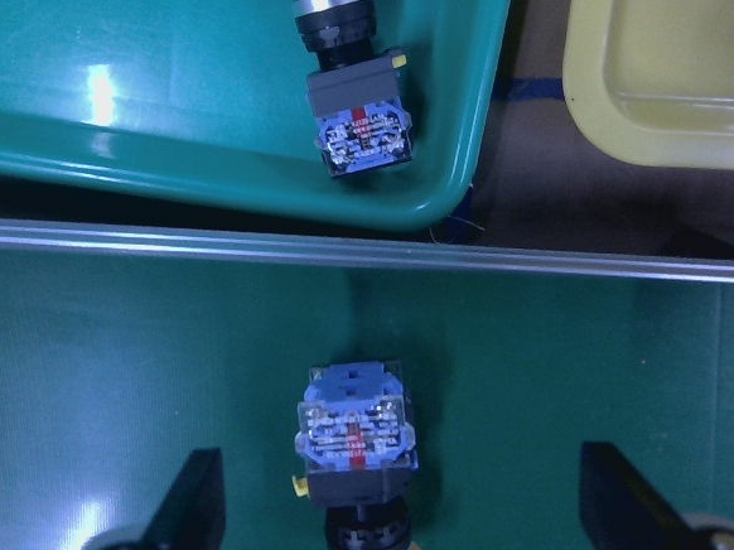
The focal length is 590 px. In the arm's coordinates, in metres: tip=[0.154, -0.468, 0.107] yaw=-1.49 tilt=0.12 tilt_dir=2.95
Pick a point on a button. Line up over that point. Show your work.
Button: pixel (357, 429)
Where the gripper would land: (394, 417)
Gap right in the picture ≈ -0.012 m
Gap up in the picture ≈ -0.003 m
Picture right, in the arm's axes = (cos(yaw), sin(yaw)) = (cos(-1.49), sin(-1.49)) = (0.081, -0.997)
Picture up, in the arm's axes = (-sin(yaw), cos(yaw)) = (0.997, 0.081)
Move = gap right * picture right + gap up * picture up = -0.012 * (0.081, -0.997) + (-0.003) * (0.997, 0.081) = (-0.004, 0.012) m
New position = tip + move = (0.154, -0.468) + (-0.004, 0.012) = (0.150, -0.456) m
Length of the move = sqrt((-0.004)^2 + 0.012^2) = 0.013 m
Lined up before moving (within 0.02 m)? 0.013 < 0.02, so yes
